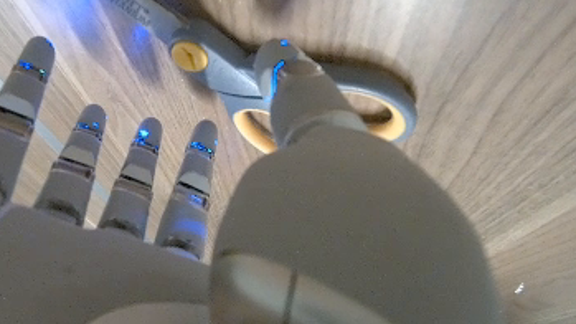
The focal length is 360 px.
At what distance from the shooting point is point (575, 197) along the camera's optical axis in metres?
0.247

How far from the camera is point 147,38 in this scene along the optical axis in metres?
0.172

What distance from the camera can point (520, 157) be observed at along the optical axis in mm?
220

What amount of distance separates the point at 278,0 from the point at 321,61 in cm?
3.6

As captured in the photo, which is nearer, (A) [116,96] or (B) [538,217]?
(A) [116,96]

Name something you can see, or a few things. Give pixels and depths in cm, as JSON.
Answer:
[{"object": "scissors", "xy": [160, 20], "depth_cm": 15.1}]

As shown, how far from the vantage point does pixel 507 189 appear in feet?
0.823

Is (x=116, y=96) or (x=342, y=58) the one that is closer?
(x=342, y=58)

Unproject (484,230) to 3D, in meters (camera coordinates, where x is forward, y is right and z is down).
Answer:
(0.311, 0.132, 0.044)

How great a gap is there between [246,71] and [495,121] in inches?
4.51

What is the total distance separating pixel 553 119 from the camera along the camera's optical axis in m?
0.191

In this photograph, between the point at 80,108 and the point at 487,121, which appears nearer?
the point at 487,121

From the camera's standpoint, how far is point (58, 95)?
232 millimetres

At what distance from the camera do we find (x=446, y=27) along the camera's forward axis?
0.497 feet

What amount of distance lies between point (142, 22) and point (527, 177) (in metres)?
0.213

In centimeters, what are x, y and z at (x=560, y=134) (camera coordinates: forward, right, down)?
(20.0, 11.4, -1.2)

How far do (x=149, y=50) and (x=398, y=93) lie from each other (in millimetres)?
121

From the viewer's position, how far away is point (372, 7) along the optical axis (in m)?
0.146
